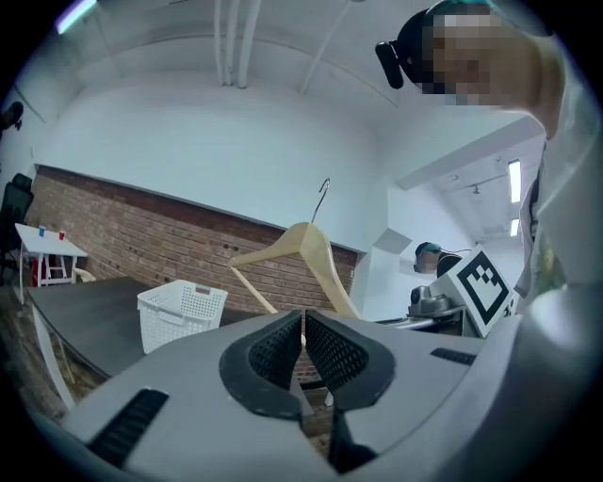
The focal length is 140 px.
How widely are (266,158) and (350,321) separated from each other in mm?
1204

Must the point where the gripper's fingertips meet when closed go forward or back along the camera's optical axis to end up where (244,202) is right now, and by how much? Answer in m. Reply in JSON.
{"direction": "forward", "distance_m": 0.810}

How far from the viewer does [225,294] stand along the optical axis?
0.63 meters

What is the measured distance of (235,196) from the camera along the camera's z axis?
0.90 meters

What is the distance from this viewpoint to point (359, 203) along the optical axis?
126.6cm

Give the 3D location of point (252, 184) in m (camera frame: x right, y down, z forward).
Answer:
(-0.369, -0.396, 0.952)

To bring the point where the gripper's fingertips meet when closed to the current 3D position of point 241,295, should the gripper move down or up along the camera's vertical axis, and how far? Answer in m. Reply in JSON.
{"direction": "down", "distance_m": 0.354}

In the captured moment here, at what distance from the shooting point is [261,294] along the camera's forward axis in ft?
3.30

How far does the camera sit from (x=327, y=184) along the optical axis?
3.741 ft

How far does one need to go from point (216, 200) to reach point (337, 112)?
5.790ft

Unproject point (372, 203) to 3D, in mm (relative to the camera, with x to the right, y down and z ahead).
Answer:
(673, -350, 1276)

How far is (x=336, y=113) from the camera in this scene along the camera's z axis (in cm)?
139.1

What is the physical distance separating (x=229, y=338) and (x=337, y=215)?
1181 mm

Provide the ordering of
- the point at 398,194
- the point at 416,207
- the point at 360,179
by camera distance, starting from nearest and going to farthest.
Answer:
1. the point at 398,194
2. the point at 360,179
3. the point at 416,207

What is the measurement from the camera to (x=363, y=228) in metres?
1.25

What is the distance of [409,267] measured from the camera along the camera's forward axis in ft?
4.56

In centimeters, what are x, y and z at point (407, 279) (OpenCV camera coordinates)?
(120.8, 45.8, 140.0)

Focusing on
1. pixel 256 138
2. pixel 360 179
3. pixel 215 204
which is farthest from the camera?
pixel 360 179

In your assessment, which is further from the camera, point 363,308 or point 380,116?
point 380,116

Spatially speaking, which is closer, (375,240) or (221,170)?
(221,170)

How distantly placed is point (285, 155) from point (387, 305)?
162.2 cm

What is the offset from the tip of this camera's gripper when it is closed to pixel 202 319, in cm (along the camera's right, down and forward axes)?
(-29.1, 17.1, 20.8)

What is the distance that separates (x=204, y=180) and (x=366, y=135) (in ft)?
6.28

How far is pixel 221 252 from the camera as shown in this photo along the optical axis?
0.95 meters

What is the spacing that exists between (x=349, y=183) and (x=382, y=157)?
68.6cm

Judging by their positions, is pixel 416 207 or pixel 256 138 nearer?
pixel 256 138

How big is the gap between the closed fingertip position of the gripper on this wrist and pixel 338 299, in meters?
0.05
